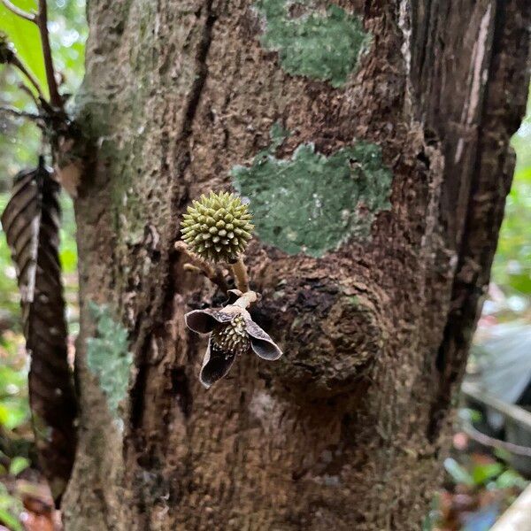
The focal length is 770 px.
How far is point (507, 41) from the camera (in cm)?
33.7
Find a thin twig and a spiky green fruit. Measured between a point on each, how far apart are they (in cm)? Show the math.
Thin twig: at (203, 267), depth ≈ 25.8 cm
Spiky green fruit: at (217, 227), depth ≈ 25.0 cm
Offset in the image plane ≈ 1.4 cm
Depth offset = 25.8 − 25.0 = 0.8 cm
Total distance = √(offset in the image plane² + depth offset²) = √(1.4² + 0.8²) = 1.6 cm
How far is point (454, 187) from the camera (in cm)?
34.3
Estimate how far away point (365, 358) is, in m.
0.280
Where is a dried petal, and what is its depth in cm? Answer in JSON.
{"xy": [206, 319], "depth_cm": 24.8}
